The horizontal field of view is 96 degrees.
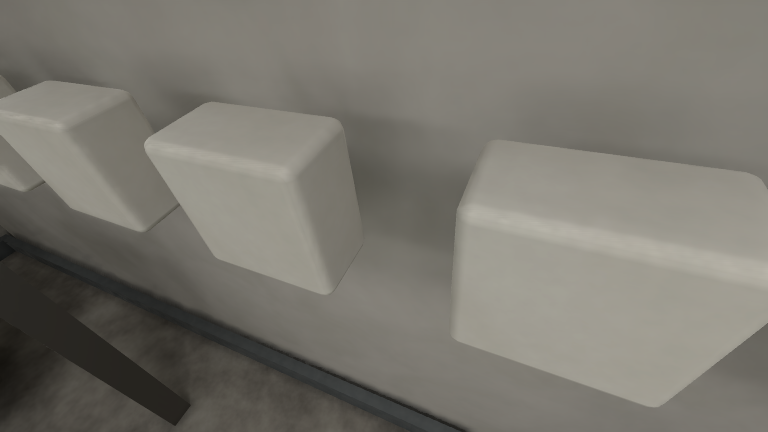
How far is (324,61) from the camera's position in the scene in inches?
21.86

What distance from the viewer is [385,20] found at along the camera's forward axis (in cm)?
47.5

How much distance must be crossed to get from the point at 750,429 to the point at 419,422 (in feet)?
3.427

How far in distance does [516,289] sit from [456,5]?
347 mm

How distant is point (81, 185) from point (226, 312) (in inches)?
51.08

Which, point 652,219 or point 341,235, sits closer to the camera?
point 652,219

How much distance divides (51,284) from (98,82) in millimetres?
2344

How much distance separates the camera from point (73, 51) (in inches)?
31.75

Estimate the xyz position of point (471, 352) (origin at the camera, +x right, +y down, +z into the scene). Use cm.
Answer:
(24.9, 38.9, 99.0)

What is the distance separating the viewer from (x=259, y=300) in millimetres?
1413

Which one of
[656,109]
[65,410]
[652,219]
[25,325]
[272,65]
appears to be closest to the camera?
[652,219]

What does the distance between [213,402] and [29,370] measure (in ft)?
3.774

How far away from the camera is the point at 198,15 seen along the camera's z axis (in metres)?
0.595

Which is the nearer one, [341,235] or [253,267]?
[341,235]

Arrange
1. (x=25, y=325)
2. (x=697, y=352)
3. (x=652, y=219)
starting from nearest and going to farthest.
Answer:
(x=652, y=219)
(x=697, y=352)
(x=25, y=325)

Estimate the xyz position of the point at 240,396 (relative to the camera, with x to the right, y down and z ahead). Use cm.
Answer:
(-71.0, 89.4, 172.1)

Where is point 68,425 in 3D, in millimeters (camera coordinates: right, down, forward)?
(-1540, 1022, 1696)

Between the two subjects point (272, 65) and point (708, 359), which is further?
point (272, 65)

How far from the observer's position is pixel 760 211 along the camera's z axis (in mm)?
241

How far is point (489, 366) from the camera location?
1002 mm

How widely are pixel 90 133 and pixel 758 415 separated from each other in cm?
129.0

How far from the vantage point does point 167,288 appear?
187.0 cm

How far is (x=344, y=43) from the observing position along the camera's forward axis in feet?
1.710
